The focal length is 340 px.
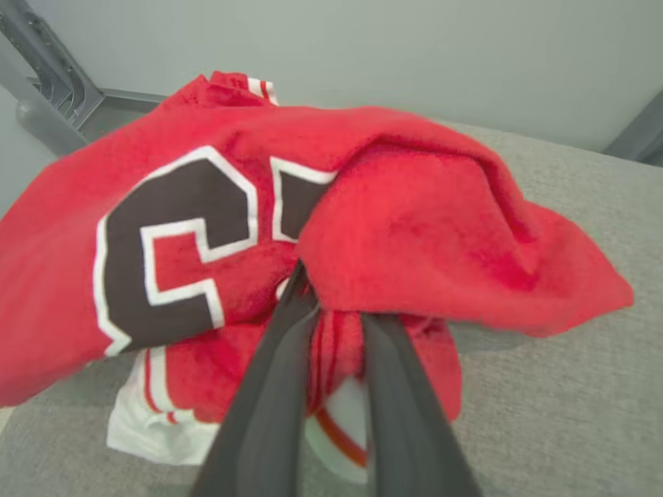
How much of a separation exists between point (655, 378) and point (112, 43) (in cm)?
80.8

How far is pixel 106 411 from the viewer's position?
0.503 ft

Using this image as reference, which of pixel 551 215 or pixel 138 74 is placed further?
pixel 138 74

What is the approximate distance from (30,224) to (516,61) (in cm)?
50.6

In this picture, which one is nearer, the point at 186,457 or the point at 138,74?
the point at 186,457

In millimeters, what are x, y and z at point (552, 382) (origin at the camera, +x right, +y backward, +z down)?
(92, -141, 55)

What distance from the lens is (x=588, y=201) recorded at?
18.5cm

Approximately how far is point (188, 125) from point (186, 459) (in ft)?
0.456

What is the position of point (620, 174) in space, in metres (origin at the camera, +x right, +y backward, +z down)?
(0.171, -0.195, -0.043)

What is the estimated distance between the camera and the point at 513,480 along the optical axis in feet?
0.416

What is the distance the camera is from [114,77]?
66.1cm

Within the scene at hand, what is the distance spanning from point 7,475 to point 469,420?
21.3cm

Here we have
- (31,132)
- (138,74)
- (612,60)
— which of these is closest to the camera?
(612,60)

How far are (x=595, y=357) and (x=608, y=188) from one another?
0.340 feet

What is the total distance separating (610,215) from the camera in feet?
0.591

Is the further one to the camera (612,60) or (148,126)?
(612,60)

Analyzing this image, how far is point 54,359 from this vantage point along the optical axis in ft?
0.362

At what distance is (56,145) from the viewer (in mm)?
464

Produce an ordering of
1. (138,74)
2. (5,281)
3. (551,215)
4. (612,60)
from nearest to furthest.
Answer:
(5,281) → (551,215) → (612,60) → (138,74)

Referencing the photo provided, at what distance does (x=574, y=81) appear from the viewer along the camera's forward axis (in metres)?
0.405

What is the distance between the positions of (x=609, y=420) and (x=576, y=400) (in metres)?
0.014

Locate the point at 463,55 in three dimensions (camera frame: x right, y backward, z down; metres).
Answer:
(0.171, -0.425, -0.250)

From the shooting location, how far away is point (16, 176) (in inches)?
16.76
